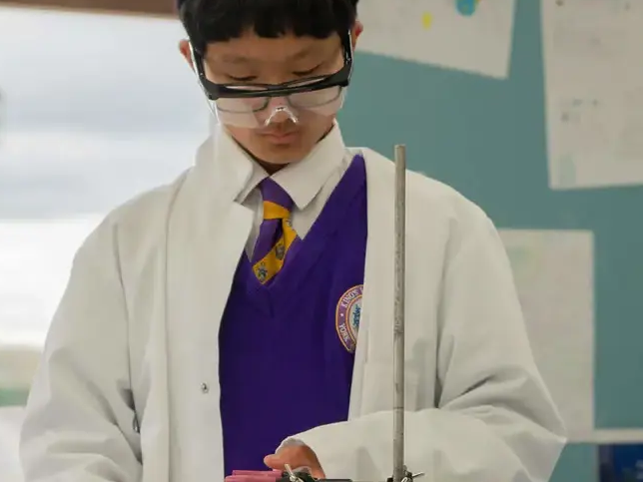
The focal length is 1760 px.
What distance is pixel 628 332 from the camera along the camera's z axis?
370 centimetres

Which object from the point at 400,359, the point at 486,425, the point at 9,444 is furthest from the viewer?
the point at 9,444

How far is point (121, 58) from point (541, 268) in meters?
0.96

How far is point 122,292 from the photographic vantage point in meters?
1.61

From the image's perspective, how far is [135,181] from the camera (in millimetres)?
3342

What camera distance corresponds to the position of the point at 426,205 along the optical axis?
5.31 feet

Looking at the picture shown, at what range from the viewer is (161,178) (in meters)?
3.37

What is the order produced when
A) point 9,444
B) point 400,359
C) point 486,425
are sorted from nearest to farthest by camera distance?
1. point 400,359
2. point 486,425
3. point 9,444

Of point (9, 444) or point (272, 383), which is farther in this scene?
point (9, 444)

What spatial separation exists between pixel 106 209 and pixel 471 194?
2.47ft

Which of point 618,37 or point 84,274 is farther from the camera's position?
point 618,37

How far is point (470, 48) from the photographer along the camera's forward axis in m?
3.56

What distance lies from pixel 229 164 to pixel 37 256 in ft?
5.49

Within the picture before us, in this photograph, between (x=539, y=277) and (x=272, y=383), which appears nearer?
(x=272, y=383)

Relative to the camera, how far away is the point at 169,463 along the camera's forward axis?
1562 millimetres

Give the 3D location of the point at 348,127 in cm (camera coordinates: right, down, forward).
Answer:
(5, -22, 340)

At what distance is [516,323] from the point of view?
5.18 feet

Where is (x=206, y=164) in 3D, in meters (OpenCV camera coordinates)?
(-0.11, -0.07, 1.67)

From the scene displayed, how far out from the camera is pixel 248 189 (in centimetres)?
162

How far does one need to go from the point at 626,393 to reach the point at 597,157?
496 mm

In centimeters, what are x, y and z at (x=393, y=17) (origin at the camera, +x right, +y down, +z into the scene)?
(14, -44, 348)

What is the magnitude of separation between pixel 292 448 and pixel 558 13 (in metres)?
2.43

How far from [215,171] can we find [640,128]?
2.22 metres
